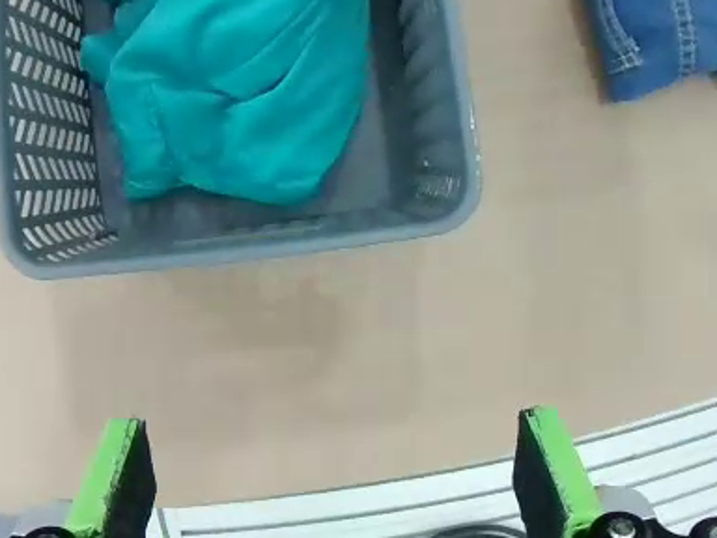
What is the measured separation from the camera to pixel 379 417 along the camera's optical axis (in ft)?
1.419

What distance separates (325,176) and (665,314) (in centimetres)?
25.3

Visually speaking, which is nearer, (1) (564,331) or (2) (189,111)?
(2) (189,111)

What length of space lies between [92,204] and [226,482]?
202 millimetres

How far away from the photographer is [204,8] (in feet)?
1.103

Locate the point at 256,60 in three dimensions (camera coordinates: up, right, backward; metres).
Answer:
(0.110, -0.054, -0.344)

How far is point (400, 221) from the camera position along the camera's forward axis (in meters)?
0.318

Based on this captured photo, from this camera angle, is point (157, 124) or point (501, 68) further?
point (501, 68)

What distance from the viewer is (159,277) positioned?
417mm

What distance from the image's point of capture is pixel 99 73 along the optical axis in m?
0.363

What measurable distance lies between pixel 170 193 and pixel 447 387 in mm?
215

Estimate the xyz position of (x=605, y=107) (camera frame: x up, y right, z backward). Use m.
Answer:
(0.104, 0.166, -0.420)

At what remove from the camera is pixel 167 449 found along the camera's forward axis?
1.405ft

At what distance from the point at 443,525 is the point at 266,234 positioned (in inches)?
15.12

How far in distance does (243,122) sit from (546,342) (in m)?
0.238

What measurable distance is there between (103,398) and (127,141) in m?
0.175

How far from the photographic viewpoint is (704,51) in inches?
14.55

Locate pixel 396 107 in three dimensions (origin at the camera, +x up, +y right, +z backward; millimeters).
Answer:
(99, 24, -407)

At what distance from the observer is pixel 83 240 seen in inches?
14.22

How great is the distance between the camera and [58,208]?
0.344 metres

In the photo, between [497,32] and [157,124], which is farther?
[497,32]
